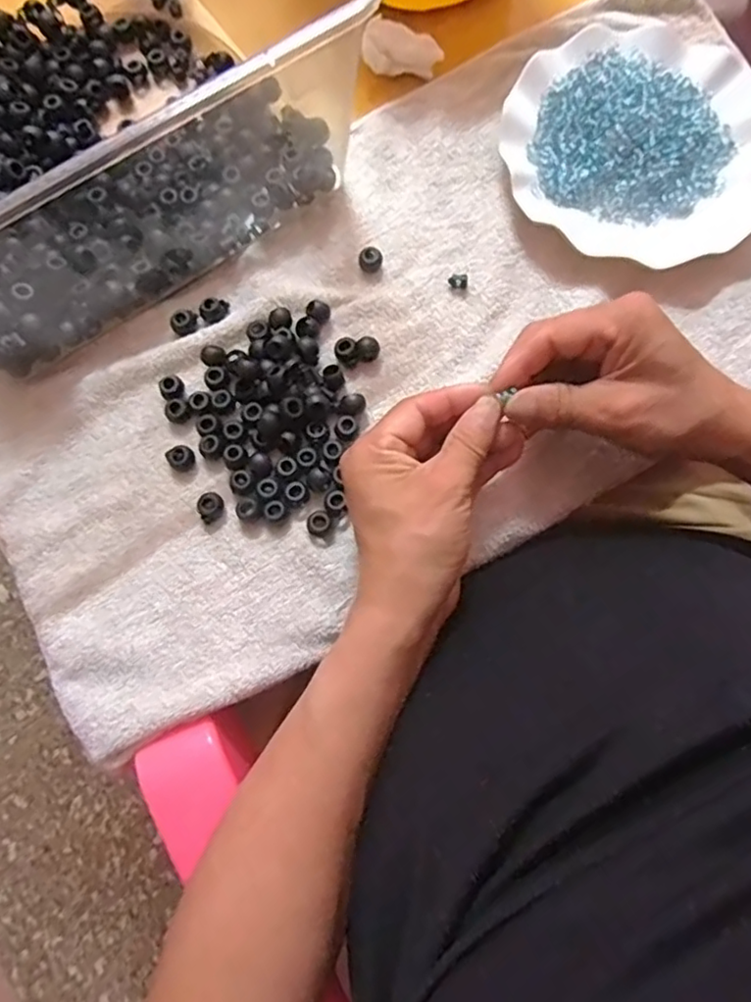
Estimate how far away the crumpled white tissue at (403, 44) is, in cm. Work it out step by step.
Endpoints: (364, 29), (443, 59)
Real span ≈ 6.0 cm
Span in the image = √((443 − 364)² + (59 − 29)²) = 85 px
Focal length ≈ 640 px
Distance = focal length × real span / span in the image = 640 × 6.0 / 85 = 45.2 cm
